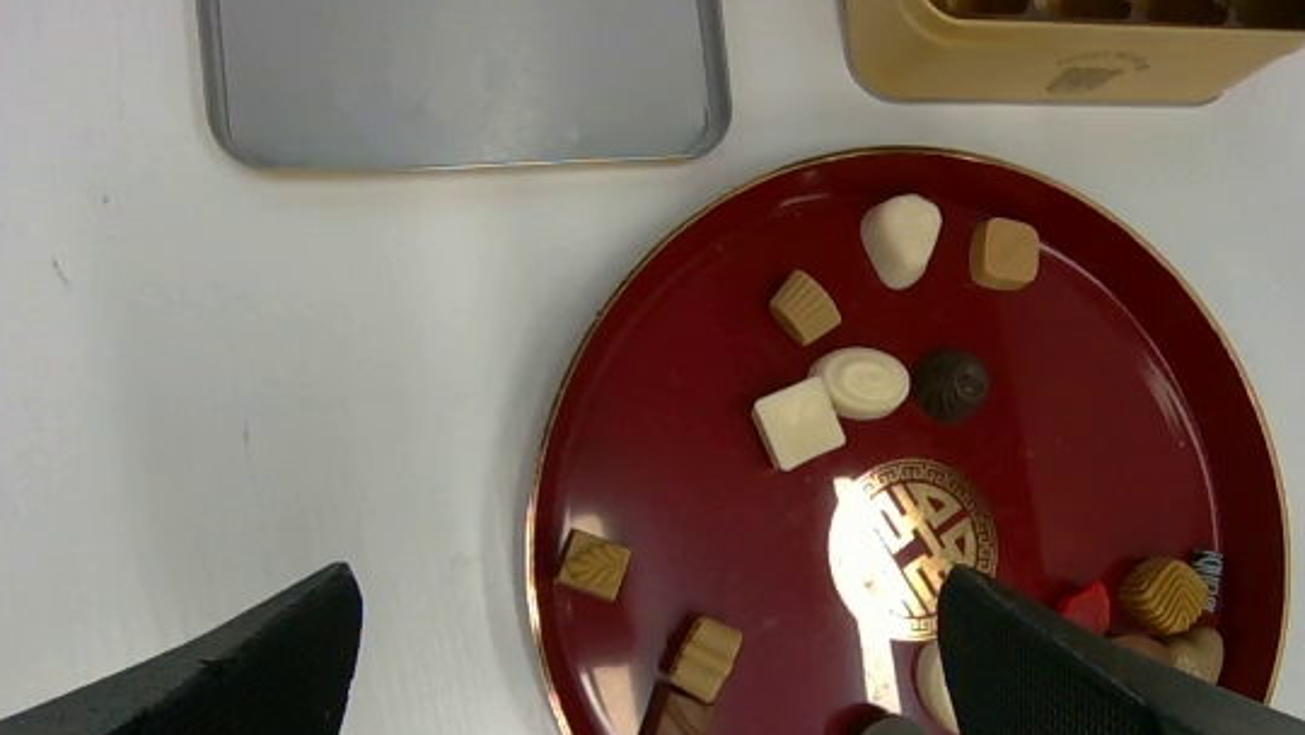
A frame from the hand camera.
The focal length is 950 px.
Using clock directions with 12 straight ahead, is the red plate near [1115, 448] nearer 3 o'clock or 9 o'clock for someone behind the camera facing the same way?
3 o'clock
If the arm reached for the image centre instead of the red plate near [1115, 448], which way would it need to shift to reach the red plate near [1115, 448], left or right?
Right
